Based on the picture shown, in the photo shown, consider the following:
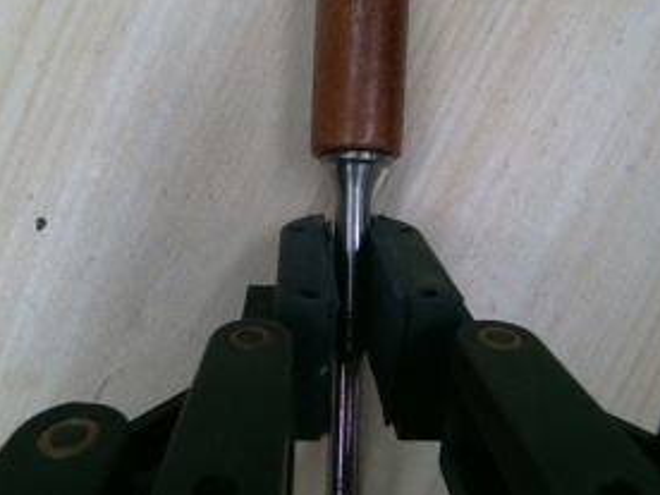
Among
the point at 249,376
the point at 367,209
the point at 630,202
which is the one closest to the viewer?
the point at 249,376

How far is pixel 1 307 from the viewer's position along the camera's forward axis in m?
0.11

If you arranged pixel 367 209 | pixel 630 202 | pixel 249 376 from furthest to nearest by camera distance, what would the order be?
pixel 630 202, pixel 367 209, pixel 249 376

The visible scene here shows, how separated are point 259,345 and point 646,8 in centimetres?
11.0

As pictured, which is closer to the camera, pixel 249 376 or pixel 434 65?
pixel 249 376

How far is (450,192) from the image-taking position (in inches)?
4.47

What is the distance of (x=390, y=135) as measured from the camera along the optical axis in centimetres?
8.9

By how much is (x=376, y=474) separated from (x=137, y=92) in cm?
9.8

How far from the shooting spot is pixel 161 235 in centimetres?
11.1

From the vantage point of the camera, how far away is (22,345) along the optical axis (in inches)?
4.34

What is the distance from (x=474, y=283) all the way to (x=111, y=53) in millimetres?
93

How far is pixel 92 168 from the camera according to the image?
0.11m

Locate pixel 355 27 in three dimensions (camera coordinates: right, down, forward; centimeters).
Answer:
(0.4, -3.7, 8.7)

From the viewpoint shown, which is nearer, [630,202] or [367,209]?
[367,209]

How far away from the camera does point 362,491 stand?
0.11 meters

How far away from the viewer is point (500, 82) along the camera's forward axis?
11.3 centimetres

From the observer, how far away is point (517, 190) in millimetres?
114

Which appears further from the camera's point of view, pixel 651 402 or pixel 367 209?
pixel 651 402

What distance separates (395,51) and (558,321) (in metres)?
0.07

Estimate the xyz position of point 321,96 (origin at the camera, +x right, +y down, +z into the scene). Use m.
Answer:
(-0.002, -0.026, 0.090)

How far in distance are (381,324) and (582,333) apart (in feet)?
0.18

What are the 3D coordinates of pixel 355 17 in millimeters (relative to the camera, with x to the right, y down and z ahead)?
(4, -38, 87)
